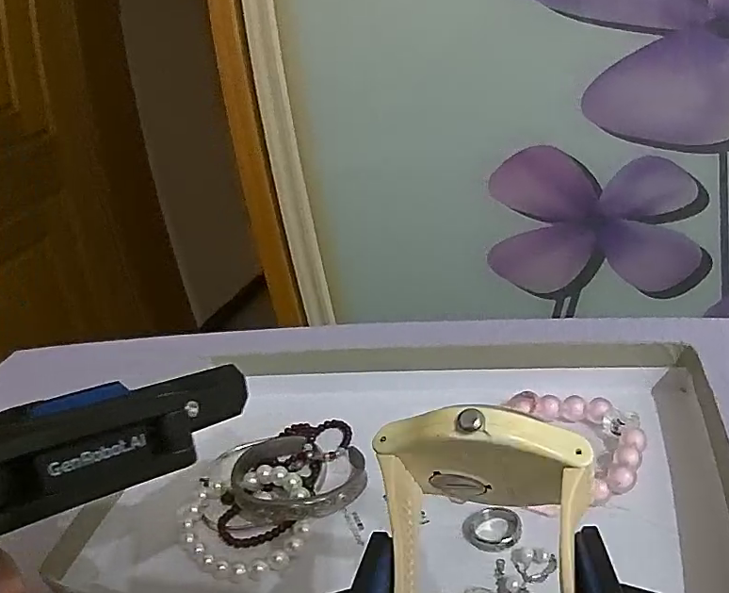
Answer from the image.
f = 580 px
Q: What is the distance between point (498, 263) and the cream-coloured wristwatch at (477, 461), measured point to point? [mm] A rough figure will do.
A: about 639 millimetres
Q: Tell me the distance between the camera and point (173, 234). [mm] A rough figure will do.
A: about 2076 millimetres
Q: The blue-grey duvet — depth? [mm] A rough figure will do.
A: I can't find the blue-grey duvet in this picture.
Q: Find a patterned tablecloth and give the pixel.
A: I can't answer that: there isn't a patterned tablecloth in the photo.
